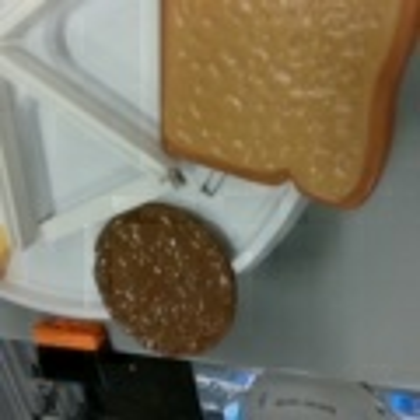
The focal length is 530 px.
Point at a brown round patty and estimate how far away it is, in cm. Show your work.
Position in the image: (162, 274)
Edges: (123, 214), (210, 345)
Apparent span = sqrt((210 - 123)^2 + (345 - 214)^2) = 157 px
True span ≈ 7.0 cm
Distance from the camera = focal length * true span / apparent span = 530 * 7.0 / 157 = 23.6 cm
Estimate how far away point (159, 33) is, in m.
0.193
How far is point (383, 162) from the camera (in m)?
0.166
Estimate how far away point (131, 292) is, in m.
0.246
